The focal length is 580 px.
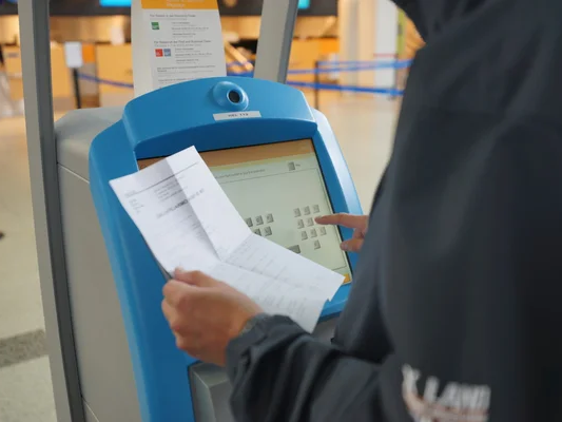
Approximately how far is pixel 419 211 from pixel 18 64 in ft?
30.7

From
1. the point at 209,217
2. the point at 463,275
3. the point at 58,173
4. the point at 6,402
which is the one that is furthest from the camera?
the point at 6,402

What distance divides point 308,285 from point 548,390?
0.47 meters

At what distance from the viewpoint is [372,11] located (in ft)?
35.5

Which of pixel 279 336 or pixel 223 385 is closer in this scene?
pixel 279 336

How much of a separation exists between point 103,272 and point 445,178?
2.42 ft

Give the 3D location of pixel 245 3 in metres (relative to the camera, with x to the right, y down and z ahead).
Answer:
(-0.65, -3.79, 10.67)

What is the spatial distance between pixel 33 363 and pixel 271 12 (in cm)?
145

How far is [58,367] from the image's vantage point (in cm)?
127

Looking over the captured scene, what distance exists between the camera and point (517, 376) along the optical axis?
390 millimetres

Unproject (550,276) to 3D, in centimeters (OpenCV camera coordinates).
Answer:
(17, 4, 37)

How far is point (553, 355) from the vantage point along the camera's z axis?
389 mm

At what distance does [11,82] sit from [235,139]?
26.9ft

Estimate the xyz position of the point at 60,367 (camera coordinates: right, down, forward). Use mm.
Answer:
(-472, 336, 1260)

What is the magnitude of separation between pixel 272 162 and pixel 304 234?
149mm

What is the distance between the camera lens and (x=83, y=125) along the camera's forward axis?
1.10m

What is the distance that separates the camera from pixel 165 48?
3.91 ft

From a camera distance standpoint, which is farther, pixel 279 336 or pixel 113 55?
pixel 113 55

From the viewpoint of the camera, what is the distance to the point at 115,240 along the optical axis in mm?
868

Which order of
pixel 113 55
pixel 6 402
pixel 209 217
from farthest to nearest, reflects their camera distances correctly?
pixel 113 55
pixel 6 402
pixel 209 217

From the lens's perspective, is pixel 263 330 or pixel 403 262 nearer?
pixel 403 262

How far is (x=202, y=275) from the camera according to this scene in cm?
71

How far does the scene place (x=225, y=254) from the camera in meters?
0.85
